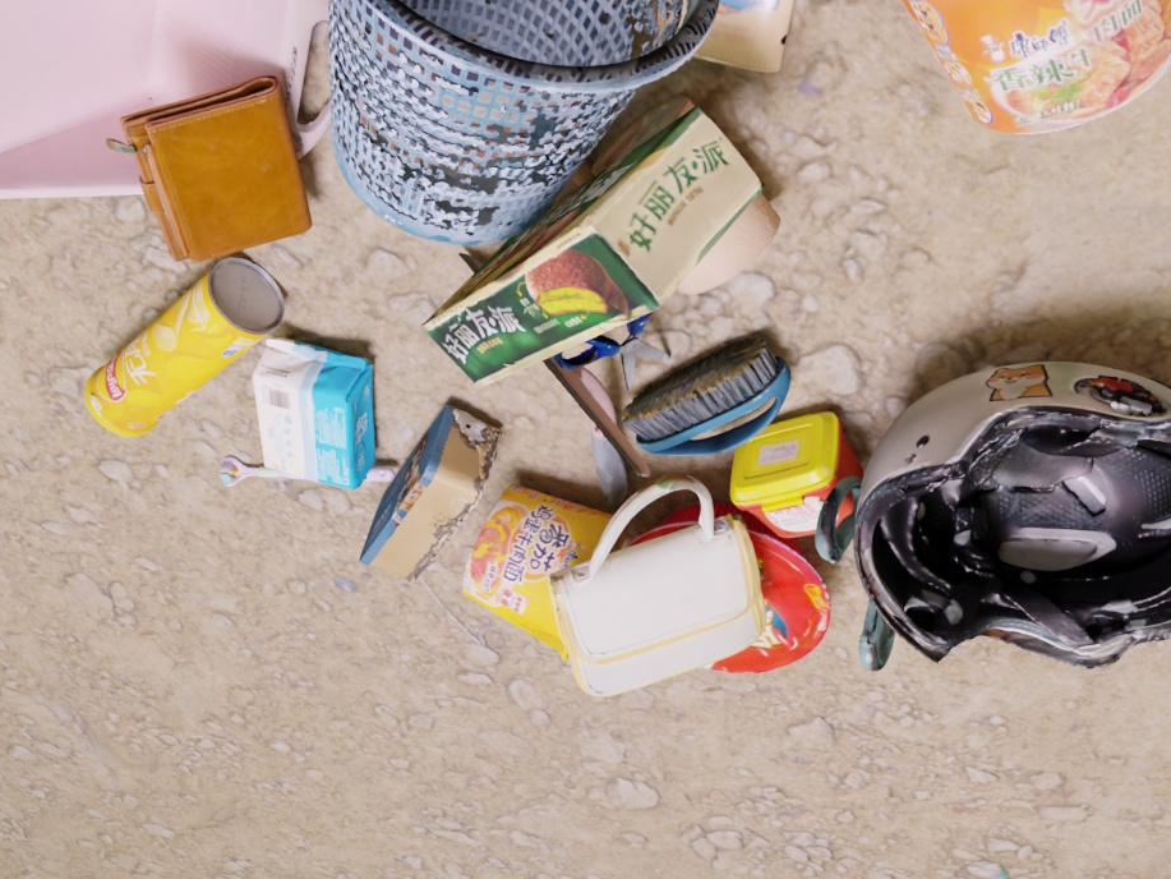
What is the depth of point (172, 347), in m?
0.965
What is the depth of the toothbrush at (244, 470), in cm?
110.0
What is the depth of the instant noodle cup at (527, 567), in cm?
103.1
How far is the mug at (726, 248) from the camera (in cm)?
79.3
